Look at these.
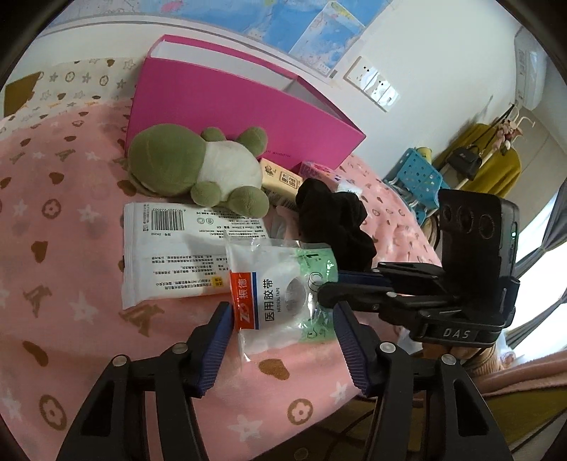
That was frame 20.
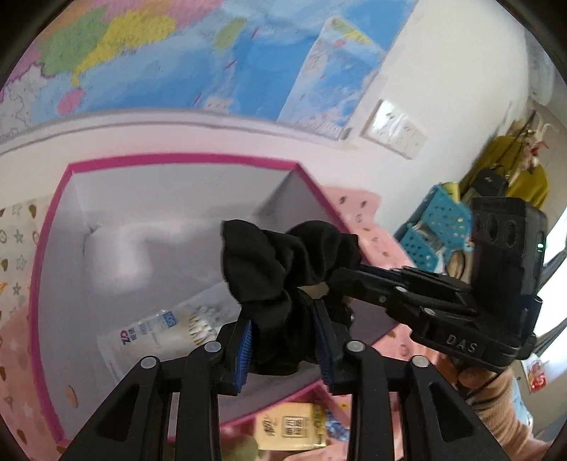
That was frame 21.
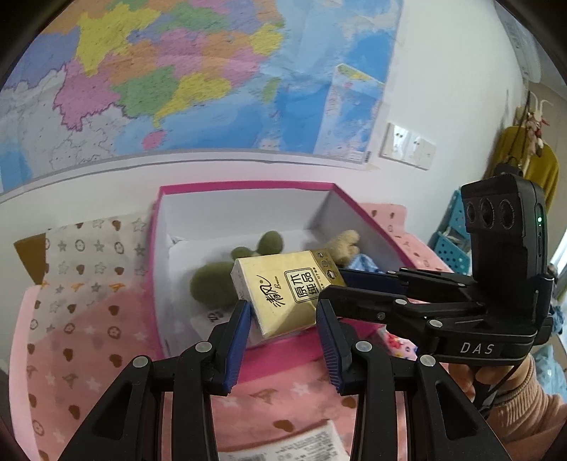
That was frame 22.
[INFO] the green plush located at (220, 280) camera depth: 22.2 cm
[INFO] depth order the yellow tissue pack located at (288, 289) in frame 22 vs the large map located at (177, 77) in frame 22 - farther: the large map
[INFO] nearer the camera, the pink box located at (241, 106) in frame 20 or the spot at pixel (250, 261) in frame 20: the spot at pixel (250, 261) in frame 20
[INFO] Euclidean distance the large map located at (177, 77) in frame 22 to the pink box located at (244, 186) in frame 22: 19.2 cm
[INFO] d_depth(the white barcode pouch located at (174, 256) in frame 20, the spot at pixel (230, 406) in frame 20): 2.9 cm
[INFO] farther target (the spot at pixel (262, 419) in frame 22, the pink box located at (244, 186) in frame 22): the pink box located at (244, 186) in frame 22
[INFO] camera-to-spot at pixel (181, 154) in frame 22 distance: 27.3 cm
